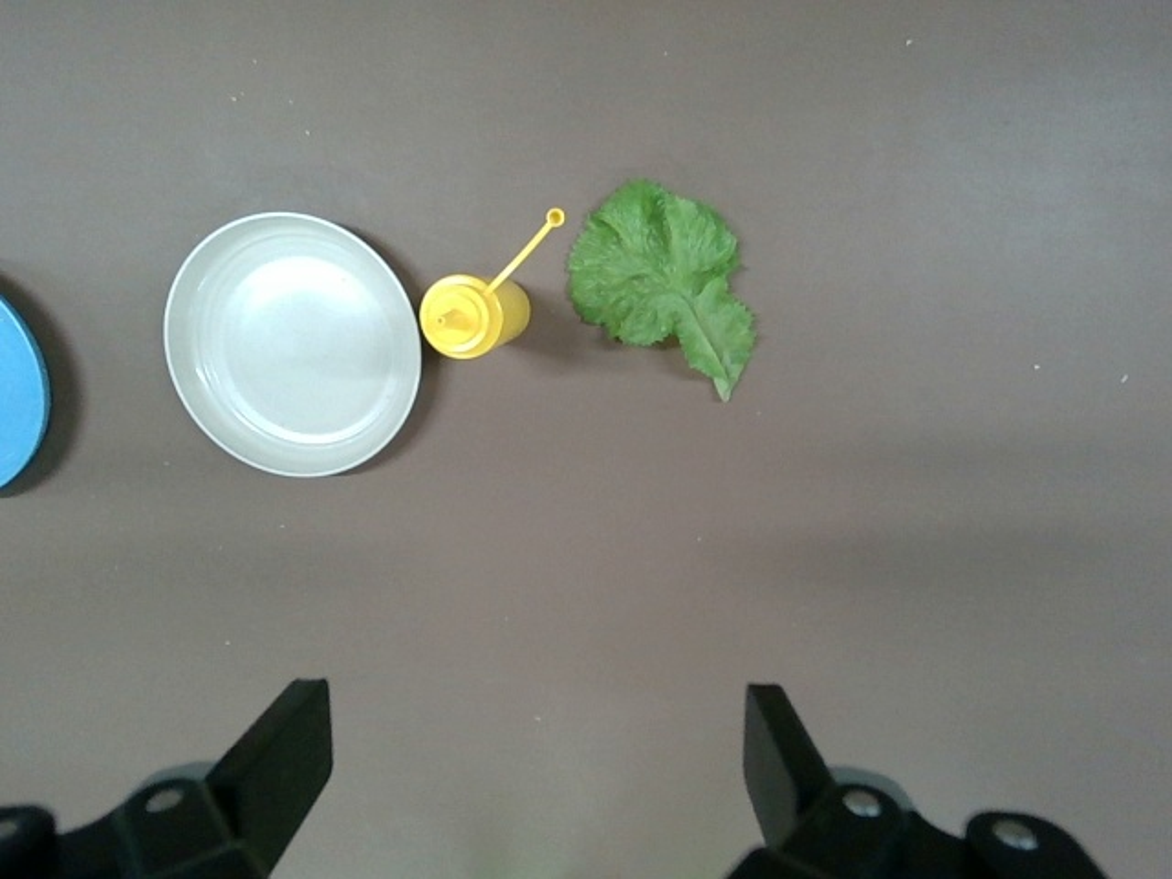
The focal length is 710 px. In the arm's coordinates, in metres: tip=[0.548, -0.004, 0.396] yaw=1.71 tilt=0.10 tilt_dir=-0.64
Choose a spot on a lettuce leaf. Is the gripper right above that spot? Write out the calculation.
Lettuce leaf: pixel (652, 257)
Where the gripper would land: (605, 425)
Error right in the image ≈ 0.036 m
Error up in the image ≈ 0.126 m
Image right, in the arm's axes = (cos(yaw), sin(yaw)) = (cos(1.71), sin(1.71)) = (-0.139, 0.990)
Image up, in the arm's axes = (-sin(yaw), cos(yaw)) = (-0.990, -0.139)
Move = error right × image right + error up × image up = 0.036 × (-0.139, 0.990) + 0.126 × (-0.990, -0.139) = (-0.130, 0.018) m
Goal = tip + move = (0.548, -0.004) + (-0.130, 0.018) = (0.418, 0.014) m
Distance to move = √((-0.130)² + 0.018²) = 0.131 m
Lined up (within 0.02 m)? 0.131 ≥ 0.02, so no
